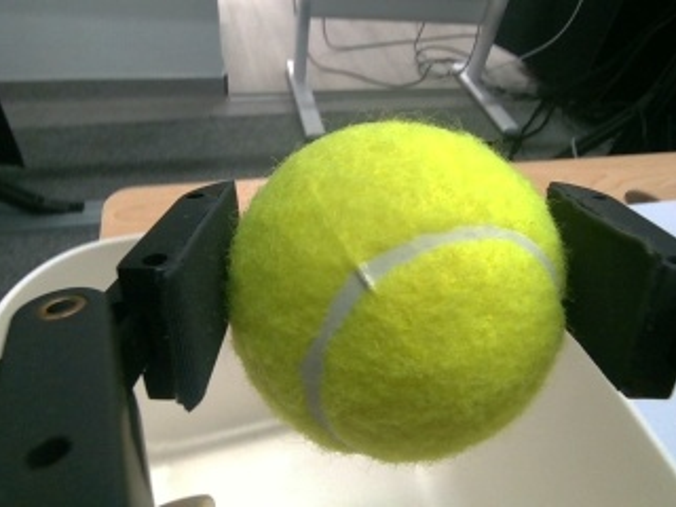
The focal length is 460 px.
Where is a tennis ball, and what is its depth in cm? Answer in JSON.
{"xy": [396, 282], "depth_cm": 6.0}
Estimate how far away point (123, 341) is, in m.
0.072
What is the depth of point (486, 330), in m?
0.063
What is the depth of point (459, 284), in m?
0.061
